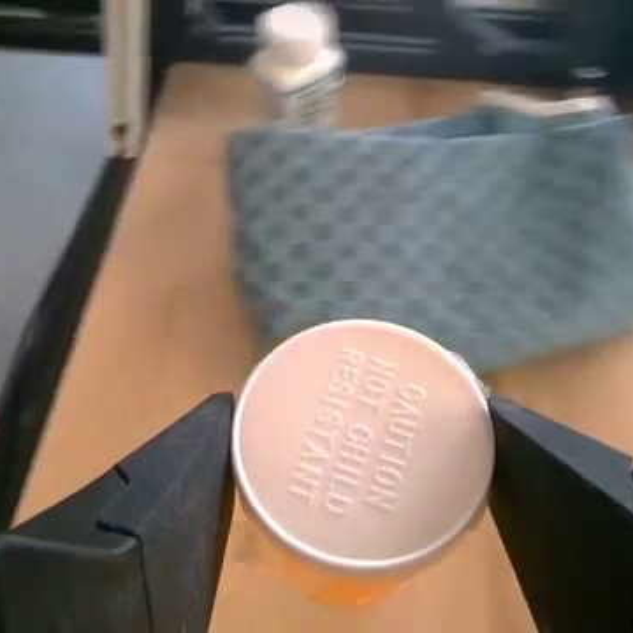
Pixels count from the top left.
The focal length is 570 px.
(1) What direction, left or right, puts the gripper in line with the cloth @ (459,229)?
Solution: Right.
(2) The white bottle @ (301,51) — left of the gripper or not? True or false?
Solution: True.
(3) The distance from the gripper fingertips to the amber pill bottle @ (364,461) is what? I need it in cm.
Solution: Approx. 1.8 centimetres.
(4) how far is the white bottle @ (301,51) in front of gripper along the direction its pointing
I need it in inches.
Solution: Approx. 10.4 inches.
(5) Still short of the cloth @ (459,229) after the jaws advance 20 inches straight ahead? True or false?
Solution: False.
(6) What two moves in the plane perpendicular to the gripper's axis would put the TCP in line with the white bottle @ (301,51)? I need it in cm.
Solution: 1.6 centimetres left, 8.4 centimetres up.
